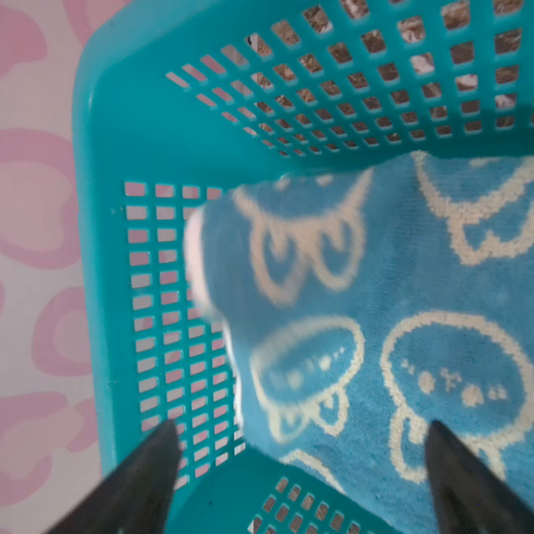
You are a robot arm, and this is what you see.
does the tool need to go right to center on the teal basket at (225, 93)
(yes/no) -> no
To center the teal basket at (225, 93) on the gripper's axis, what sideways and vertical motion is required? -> left by 3 centimeters, then up by 9 centimeters
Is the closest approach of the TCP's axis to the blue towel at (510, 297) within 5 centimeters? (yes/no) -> no
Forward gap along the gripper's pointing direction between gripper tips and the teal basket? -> 8 centimeters
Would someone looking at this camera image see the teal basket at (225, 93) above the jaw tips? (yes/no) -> yes
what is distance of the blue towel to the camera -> 9 centimeters
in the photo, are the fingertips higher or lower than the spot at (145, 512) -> higher
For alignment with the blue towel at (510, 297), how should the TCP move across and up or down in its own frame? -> right by 7 centimeters, then up by 4 centimeters
